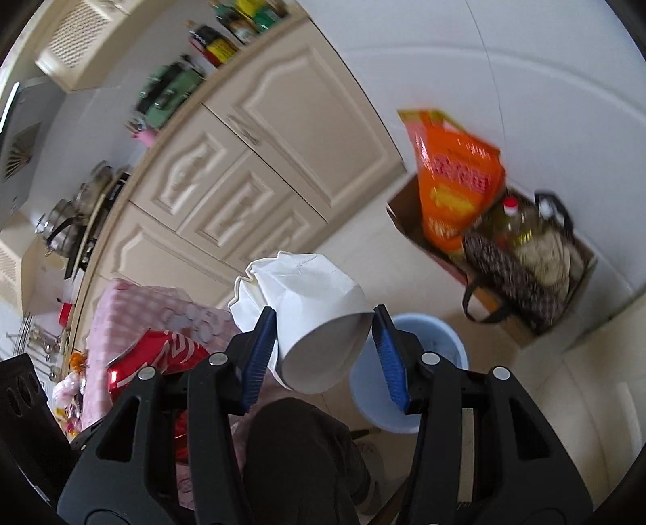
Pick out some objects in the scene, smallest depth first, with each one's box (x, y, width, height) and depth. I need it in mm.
cooking oil bottle: [491, 196, 51, 55], 406 mm
light blue plastic basin: [350, 313, 118, 120], 482 mm
orange plastic bag: [398, 110, 107, 143], 502 mm
cardboard box: [387, 176, 209, 171], 765 mm

